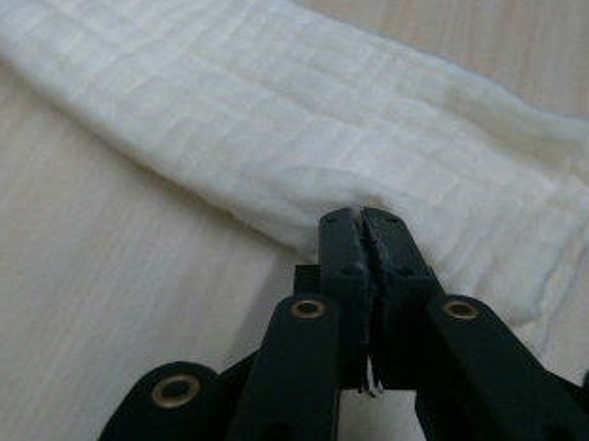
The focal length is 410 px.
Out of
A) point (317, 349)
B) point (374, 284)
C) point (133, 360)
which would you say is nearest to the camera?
point (317, 349)

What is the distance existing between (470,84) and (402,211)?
64 millimetres

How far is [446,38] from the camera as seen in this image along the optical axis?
6.05 inches

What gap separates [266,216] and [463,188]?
5.5 cm

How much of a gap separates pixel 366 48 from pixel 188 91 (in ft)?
0.215

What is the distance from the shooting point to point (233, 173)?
0.407 feet

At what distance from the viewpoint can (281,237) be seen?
110 millimetres

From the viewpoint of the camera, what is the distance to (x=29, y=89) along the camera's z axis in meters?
0.136

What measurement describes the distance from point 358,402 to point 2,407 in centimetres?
8.3

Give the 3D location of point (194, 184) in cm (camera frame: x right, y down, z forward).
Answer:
(-2.9, -1.1, 12.3)

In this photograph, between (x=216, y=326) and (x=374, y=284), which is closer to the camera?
(x=374, y=284)

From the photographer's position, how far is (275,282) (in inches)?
4.46

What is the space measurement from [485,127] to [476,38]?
5.0 cm

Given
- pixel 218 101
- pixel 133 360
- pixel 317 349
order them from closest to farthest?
pixel 317 349, pixel 133 360, pixel 218 101

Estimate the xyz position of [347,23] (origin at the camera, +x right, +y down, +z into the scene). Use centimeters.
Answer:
(2.0, -7.4, 15.3)

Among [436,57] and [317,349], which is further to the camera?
[436,57]

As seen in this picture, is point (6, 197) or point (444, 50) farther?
point (444, 50)

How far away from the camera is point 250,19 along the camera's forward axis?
0.153 m

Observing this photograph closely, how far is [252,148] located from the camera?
12.8 centimetres

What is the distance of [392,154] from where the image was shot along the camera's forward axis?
12.4cm

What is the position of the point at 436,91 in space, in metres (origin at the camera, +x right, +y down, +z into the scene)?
(0.049, -0.044, 0.138)

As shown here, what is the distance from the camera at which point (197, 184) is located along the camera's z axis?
0.402ft

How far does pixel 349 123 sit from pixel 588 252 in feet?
0.277
